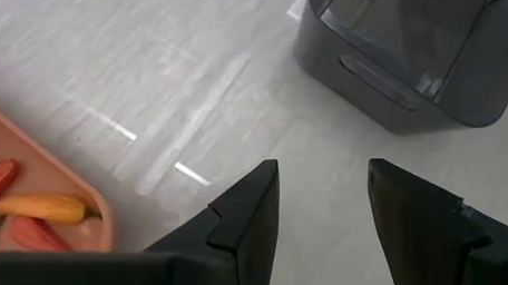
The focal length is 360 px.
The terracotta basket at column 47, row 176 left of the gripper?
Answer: yes
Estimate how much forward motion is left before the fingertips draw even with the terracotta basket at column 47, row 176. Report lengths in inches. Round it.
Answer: 4
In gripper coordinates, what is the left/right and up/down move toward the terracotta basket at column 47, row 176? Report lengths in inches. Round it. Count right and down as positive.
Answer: -6, 2
